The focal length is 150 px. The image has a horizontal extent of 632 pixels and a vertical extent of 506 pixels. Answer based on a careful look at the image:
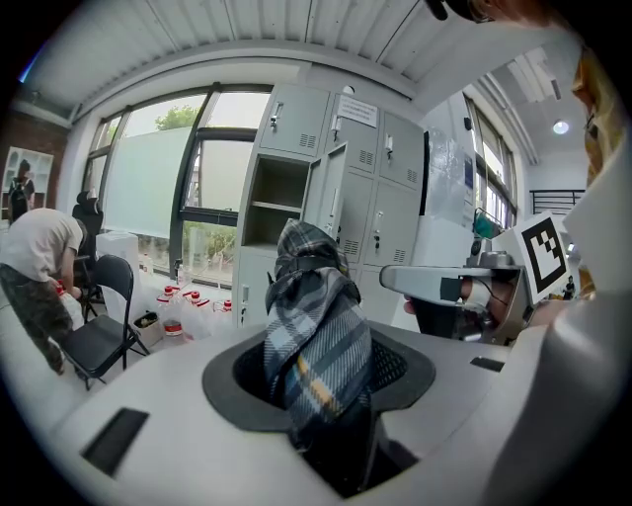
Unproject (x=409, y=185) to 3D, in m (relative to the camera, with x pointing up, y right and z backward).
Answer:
(0.364, 0.515, -0.713)

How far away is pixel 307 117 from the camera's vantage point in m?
0.577

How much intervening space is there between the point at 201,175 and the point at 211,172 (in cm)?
11.8

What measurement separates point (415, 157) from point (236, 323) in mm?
1359

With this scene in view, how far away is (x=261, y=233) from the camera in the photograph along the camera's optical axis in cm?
102.8

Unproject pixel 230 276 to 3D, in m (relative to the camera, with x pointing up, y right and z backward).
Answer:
(-0.271, -0.911, -1.441)

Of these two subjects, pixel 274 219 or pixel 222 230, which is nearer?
pixel 274 219

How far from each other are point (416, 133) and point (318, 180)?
76.2 centimetres

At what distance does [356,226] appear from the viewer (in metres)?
0.698

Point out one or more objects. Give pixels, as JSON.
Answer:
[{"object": "umbrella", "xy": [314, 317]}, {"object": "open locker", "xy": [276, 204]}]

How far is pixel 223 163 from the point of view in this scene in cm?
124.8

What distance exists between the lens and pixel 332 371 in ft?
0.211

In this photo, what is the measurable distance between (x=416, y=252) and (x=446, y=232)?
20.7cm

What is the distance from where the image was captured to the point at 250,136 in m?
1.185

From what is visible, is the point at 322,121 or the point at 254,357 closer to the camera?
the point at 254,357

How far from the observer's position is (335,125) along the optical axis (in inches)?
23.65

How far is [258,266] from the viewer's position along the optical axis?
0.654 meters
